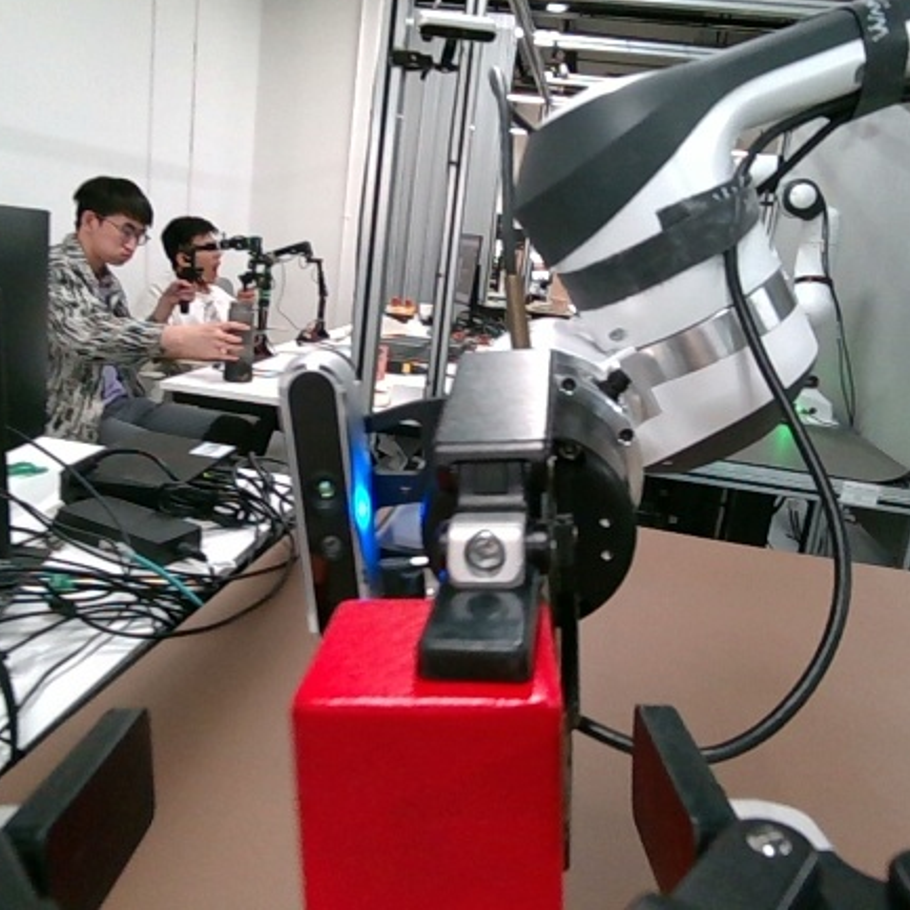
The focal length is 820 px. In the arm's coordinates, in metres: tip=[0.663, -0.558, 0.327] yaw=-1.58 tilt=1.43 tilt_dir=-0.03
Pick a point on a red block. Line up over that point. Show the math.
Red block: pixel (431, 795)
Going straight down, the gripper lands at: (394, 722)
Offset right in the picture ≈ 0.008 m
Offset up in the picture ≈ -0.006 m
Picture right, in the arm's axes = (cos(yaw), sin(yaw)) = (cos(-1.58), sin(-1.58)) = (-0.009, -1.000)
Picture up, in the arm's axes = (-sin(yaw), cos(yaw)) = (1.000, -0.009)
Move = offset right · picture right + offset up · picture up = 0.008 · (-0.009, -1.000) + (-0.006) · (1.000, -0.009) = (-0.006, -0.008) m
Target = tip + move = (0.663, -0.558) + (-0.006, -0.008) = (0.657, -0.566) m
Distance to move = √((-0.006)² + (-0.008)²) = 0.010 m
Lined up to begin with (within 0.02 m)? 0.010 < 0.02, so yes
